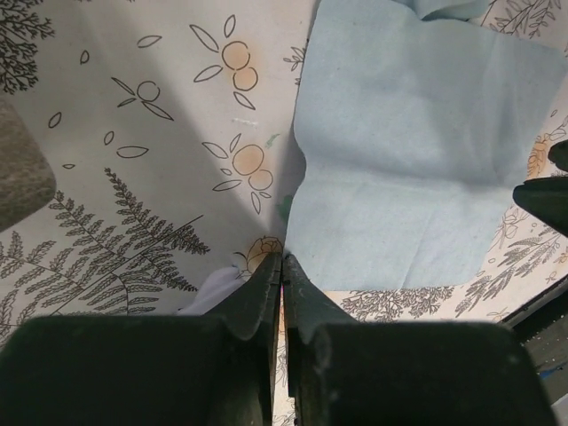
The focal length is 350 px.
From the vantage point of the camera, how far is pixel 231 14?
112mm

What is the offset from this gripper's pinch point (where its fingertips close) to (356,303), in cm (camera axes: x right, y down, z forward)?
(4.0, 2.7, 3.6)

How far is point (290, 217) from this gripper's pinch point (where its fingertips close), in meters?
0.02

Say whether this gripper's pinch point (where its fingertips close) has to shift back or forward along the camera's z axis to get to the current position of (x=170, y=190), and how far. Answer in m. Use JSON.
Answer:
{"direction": "back", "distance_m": 0.021}

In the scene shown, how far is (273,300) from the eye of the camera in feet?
0.30

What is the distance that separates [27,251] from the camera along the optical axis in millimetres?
119

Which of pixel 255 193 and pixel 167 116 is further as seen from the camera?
pixel 255 193

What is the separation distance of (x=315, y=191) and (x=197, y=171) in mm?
50

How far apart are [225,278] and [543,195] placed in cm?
14.0

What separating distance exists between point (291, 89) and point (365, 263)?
9.3 centimetres

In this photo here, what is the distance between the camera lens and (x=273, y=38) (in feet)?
0.39

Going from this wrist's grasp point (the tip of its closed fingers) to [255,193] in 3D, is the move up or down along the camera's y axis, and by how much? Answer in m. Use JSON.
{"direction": "up", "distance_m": 0.028}

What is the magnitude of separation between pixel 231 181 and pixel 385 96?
0.238ft

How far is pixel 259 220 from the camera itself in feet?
0.48

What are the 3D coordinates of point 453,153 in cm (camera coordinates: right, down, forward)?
(8.1, -3.0, 16.6)

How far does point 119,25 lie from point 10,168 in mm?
63

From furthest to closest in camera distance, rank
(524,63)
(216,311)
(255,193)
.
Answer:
(524,63)
(255,193)
(216,311)

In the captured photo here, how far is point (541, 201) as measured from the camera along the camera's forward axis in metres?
0.15

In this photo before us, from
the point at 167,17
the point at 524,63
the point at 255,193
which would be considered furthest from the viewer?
the point at 524,63

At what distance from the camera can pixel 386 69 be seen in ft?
0.45

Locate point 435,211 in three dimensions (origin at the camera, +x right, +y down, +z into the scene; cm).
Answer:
(7.7, -0.2, 17.7)

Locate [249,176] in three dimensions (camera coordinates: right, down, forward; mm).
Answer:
(-14, -16, 136)

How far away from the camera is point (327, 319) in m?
0.08

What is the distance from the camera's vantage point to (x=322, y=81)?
131mm

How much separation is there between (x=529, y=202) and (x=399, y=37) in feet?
0.31

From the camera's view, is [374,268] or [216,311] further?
[374,268]

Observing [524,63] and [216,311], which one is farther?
[524,63]
